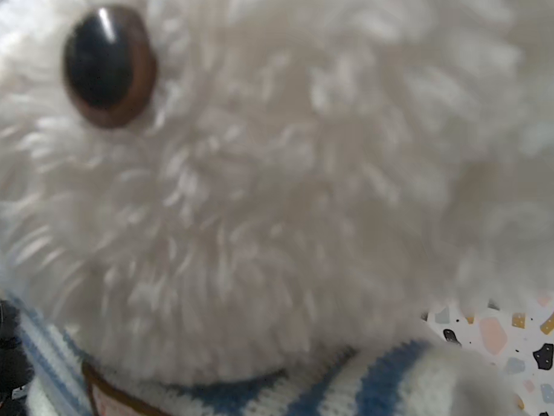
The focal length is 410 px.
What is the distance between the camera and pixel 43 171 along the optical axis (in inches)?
3.00

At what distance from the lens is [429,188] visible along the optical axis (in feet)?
0.243

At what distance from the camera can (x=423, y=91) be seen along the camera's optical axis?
0.068m

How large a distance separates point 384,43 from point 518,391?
2.787 feet

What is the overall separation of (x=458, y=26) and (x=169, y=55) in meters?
0.046

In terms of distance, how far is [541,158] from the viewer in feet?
0.239

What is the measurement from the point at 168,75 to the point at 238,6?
0.052 ft

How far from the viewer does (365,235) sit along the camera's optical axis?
0.076 metres

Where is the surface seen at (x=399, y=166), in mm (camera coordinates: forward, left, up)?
(72, -20, 6)

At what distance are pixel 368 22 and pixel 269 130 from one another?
0.83 inches

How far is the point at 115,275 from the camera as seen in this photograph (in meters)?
0.078

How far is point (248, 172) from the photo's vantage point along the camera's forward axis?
71mm

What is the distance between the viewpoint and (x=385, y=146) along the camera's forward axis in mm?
71

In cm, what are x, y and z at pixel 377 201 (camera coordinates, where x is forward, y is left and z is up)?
(7.4, -1.6, 0.1)

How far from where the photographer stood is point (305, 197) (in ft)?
0.240

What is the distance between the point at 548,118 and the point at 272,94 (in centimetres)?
4.3

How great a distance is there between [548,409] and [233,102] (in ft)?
2.740

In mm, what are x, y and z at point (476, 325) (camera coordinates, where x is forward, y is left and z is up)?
(844, -371, -211)
